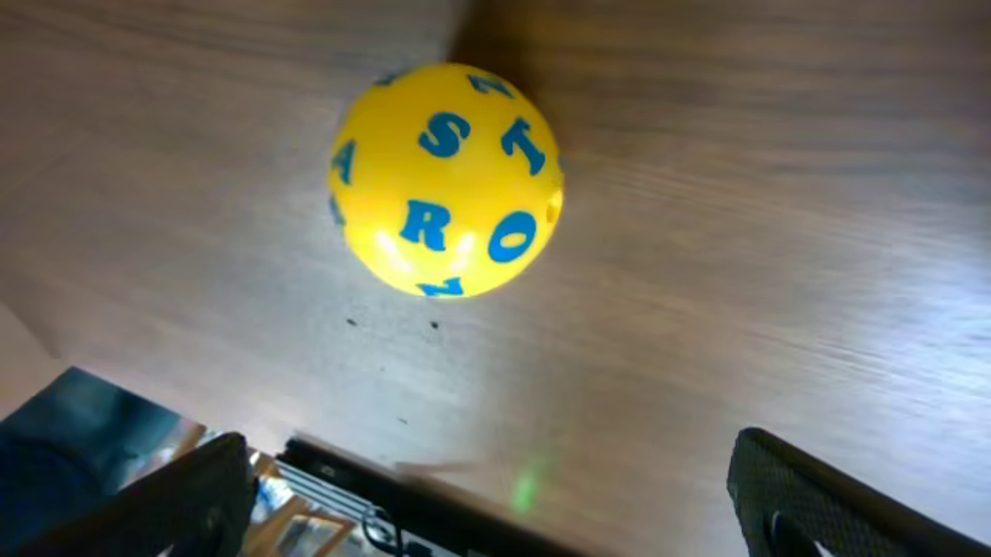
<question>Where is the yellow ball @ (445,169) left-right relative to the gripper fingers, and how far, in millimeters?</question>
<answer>left by 11 millimeters</answer>
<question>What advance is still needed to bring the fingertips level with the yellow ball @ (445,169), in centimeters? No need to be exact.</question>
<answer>4 centimeters</answer>
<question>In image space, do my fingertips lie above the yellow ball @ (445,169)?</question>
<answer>no</answer>
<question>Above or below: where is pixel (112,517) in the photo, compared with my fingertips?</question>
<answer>below</answer>
